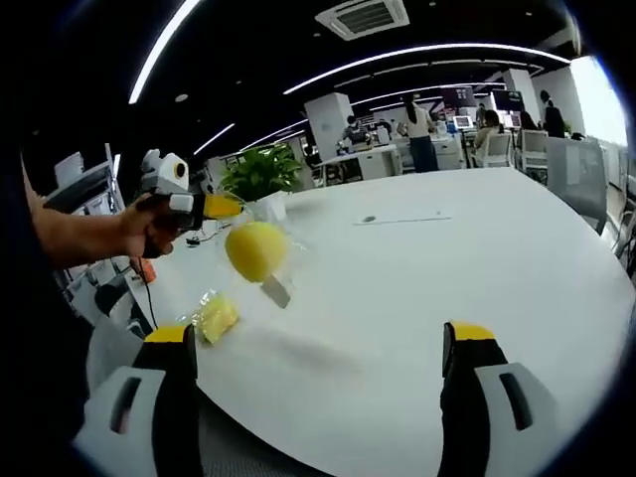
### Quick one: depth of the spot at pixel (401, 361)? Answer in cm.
20.7 centimetres

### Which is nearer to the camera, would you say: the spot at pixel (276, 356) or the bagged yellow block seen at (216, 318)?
the spot at pixel (276, 356)

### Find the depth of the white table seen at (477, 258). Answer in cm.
31.1 centimetres

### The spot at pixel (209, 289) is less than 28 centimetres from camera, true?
no

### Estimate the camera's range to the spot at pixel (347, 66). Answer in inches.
116.4 inches

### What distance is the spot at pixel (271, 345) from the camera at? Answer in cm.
29.4 centimetres

